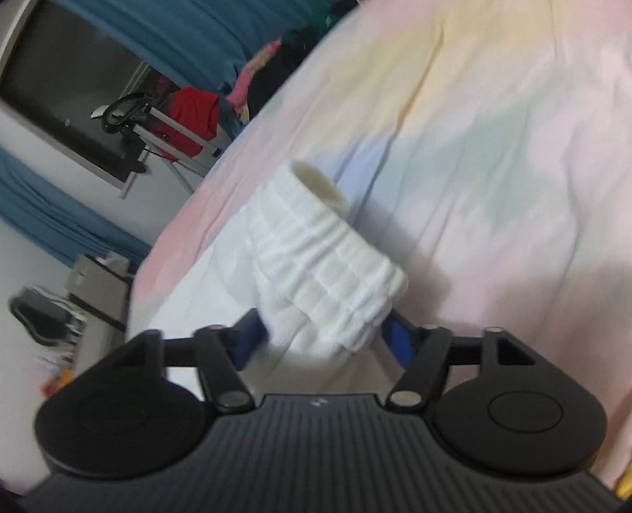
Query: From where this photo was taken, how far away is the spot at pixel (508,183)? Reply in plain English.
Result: The spot at pixel (508,183) sits about 17.5 centimeters away.
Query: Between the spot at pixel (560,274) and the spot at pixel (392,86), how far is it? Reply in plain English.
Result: I'd say 27.8 centimeters.
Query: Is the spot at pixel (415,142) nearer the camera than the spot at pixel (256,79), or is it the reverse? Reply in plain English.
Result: The spot at pixel (415,142) is closest.
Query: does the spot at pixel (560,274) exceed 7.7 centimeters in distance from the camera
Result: yes
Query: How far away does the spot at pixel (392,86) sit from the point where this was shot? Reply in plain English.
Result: Around 30.6 centimeters.
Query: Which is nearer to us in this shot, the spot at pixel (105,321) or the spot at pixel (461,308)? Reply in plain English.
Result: It's the spot at pixel (461,308).
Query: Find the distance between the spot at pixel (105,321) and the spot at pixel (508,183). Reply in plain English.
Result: Just about 176.1 centimeters.
